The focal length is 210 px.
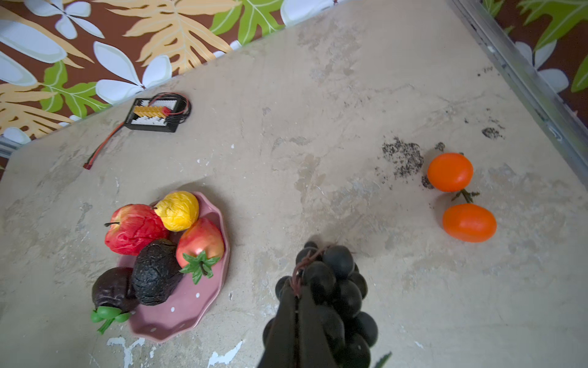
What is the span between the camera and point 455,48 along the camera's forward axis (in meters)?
0.314

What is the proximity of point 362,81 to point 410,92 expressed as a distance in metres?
0.076

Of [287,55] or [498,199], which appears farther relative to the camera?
[287,55]

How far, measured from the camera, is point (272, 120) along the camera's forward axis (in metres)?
0.366

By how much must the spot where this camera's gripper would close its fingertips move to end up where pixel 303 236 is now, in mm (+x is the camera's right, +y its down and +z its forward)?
(14, 17, 191)

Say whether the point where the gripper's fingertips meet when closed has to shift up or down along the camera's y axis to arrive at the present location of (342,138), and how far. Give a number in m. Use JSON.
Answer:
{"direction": "up", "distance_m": 0.115}

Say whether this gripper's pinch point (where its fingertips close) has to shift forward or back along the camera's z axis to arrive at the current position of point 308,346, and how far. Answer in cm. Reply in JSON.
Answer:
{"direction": "back", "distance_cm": 3.2}

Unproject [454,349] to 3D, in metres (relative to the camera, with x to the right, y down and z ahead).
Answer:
(0.165, 0.157, 0.209)

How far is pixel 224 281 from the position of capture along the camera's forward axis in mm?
296

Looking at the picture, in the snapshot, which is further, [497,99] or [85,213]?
[85,213]

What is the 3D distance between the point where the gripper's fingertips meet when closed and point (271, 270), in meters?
0.199

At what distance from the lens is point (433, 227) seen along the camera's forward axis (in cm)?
24.7

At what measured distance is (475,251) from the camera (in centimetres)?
23.0

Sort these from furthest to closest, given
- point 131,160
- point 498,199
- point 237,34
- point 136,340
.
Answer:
point 237,34 > point 131,160 > point 136,340 > point 498,199

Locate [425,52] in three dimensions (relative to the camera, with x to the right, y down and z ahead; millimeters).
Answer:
(209, -193, 326)

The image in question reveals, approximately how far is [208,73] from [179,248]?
36.5cm

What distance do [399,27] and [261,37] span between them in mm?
293

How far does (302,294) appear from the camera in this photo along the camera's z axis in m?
0.087

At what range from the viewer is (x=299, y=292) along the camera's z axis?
9.1 cm

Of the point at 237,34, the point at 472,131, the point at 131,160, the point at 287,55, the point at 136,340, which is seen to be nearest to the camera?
the point at 472,131

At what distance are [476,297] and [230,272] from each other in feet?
0.970

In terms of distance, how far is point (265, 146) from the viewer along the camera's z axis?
0.352 meters

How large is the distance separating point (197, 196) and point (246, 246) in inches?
4.44

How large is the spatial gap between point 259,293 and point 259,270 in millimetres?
27

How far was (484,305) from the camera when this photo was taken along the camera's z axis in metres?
0.214

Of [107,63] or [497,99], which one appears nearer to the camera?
[497,99]

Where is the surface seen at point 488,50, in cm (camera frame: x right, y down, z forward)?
(28.4, -17.9, 29.8)
